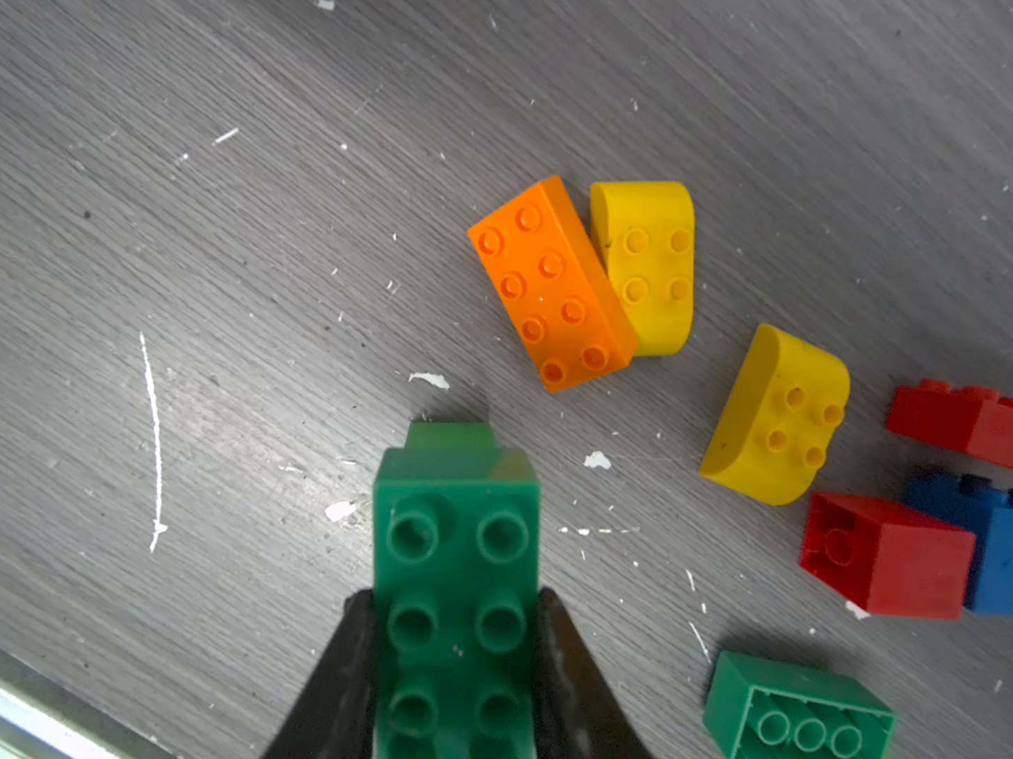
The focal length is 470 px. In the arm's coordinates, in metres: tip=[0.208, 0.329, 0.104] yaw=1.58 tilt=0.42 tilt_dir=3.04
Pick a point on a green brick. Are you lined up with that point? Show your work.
Green brick: at (455, 489)
Where the gripper would land: (464, 612)
Gap right in the image ≈ -0.003 m
Gap up in the image ≈ 0.027 m
Image right, in the arm's axes = (cos(yaw), sin(yaw)) = (cos(1.58), sin(1.58)) = (-0.009, 1.000)
Image up, in the arm's axes = (-sin(yaw), cos(yaw)) = (-1.000, -0.009)
Move = gap right · image right + gap up · image up = -0.003 · (-0.009, 1.000) + 0.027 · (-1.000, -0.009) = (-0.027, -0.003) m
Goal = tip + move = (0.208, 0.329) + (-0.027, -0.003) = (0.181, 0.326) m
Distance to move = √((-0.027)² + (-0.003)²) = 0.027 m
Lined up (within 0.02 m)? 0.027 ≥ 0.02, so no
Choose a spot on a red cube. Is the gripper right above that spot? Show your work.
Red cube: at (879, 551)
Where the gripper would land: (464, 612)
Gap right in the image ≈ 0.153 m
Gap up in the image ≈ -0.021 m (measured in the arm's xy plane; from this camera angle, the point appears above the landing spot)
Image right, in the arm's axes = (cos(yaw), sin(yaw)) = (cos(1.58), sin(1.58)) = (-0.009, 1.000)
Image up, in the arm's axes = (-sin(yaw), cos(yaw)) = (-1.000, -0.009)
Move = gap right · image right + gap up · image up = 0.153 · (-0.009, 1.000) + (-0.021) · (-1.000, -0.009) = (0.020, 0.153) m
Goal = tip + move = (0.208, 0.329) + (0.020, 0.153) = (0.228, 0.482) m
Distance to move = √(0.020² + 0.153²) = 0.154 m
Lined up (within 0.02 m)? 0.154 ≥ 0.02, so no
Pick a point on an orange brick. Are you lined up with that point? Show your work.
Orange brick: at (534, 248)
Where the gripper would land: (464, 612)
Gap right in the image ≈ 0.026 m
Gap up in the image ≈ 0.078 m
Image right, in the arm's axes = (cos(yaw), sin(yaw)) = (cos(1.58), sin(1.58)) = (-0.009, 1.000)
Image up, in the arm's axes = (-sin(yaw), cos(yaw)) = (-1.000, -0.009)
Move = gap right · image right + gap up · image up = 0.026 · (-0.009, 1.000) + 0.078 · (-1.000, -0.009) = (-0.078, 0.025) m
Goal = tip + move = (0.208, 0.329) + (-0.078, 0.025) = (0.130, 0.354) m
Distance to move = √((-0.078)² + 0.025²) = 0.082 m
Lined up (within 0.02 m)? 0.082 ≥ 0.02, so no
